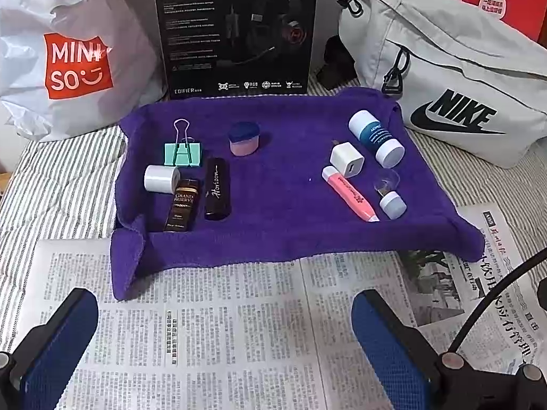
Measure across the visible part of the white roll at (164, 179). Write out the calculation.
Physical span ≈ 3.6 cm
Edges: (144, 177), (178, 181)
Apparent span = √((178 − 144)² + (181 − 177)²) = 34 px
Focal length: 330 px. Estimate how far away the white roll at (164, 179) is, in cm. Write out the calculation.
Distance from the camera = focal length × physical span / apparent span = 330 × 3.6 / 34 = 34.9 cm
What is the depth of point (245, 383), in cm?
22.4
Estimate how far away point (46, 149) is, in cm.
41.9
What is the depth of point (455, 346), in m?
0.22
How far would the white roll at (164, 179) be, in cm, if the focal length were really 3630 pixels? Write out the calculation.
Distance from the camera = focal length × physical span / apparent span = 3630 × 3.6 / 34 = 384.4 cm
